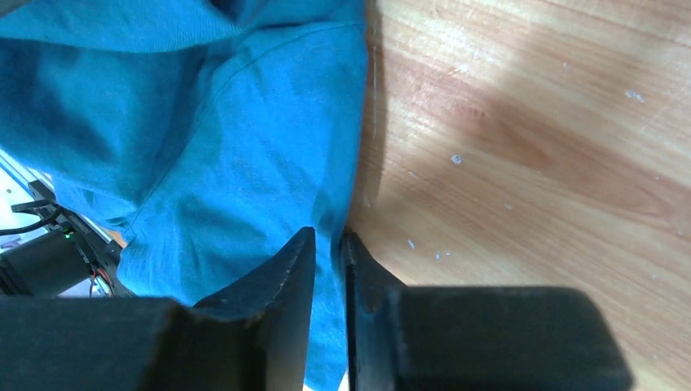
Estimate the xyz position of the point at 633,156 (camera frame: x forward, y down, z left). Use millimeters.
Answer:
(84, -9, -71)

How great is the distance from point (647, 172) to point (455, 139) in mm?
47

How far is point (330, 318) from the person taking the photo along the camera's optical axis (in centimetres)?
16.9

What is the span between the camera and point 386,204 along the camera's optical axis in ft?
0.437

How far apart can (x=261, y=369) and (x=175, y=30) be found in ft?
0.329

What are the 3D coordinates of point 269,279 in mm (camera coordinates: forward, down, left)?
(89, 22, 19)

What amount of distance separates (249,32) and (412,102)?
6.1 centimetres

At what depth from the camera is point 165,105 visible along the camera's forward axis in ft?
0.450

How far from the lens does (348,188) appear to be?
13.2 cm

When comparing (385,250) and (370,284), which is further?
(385,250)

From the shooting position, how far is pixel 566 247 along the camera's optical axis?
10.3 centimetres

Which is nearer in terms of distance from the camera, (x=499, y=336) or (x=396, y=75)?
(x=499, y=336)

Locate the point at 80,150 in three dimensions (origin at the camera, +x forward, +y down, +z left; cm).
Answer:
(13.6, -1.7, 10.3)

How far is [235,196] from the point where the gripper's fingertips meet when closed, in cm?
5.3

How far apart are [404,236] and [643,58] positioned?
8.6 centimetres

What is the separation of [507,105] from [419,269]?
0.071m

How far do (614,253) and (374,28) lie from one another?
0.310ft

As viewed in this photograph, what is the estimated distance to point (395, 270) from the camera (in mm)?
146

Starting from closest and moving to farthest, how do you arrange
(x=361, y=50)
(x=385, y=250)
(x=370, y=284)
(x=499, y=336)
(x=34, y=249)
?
(x=499, y=336) < (x=370, y=284) < (x=361, y=50) < (x=385, y=250) < (x=34, y=249)

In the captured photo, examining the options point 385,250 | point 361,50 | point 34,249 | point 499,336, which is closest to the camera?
point 499,336

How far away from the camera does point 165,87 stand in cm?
13.2

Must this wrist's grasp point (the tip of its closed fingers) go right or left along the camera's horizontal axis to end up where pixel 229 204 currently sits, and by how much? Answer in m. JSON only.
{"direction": "left", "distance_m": 0.050}

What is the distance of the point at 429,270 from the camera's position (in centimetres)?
13.6

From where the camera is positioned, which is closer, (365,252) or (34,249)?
(365,252)

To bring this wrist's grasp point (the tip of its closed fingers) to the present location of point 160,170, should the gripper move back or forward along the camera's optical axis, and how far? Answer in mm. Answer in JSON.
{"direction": "forward", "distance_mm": 21}

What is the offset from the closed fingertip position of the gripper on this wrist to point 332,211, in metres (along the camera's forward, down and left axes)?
(-0.007, -0.011, -0.002)

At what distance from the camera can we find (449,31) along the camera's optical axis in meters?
0.095
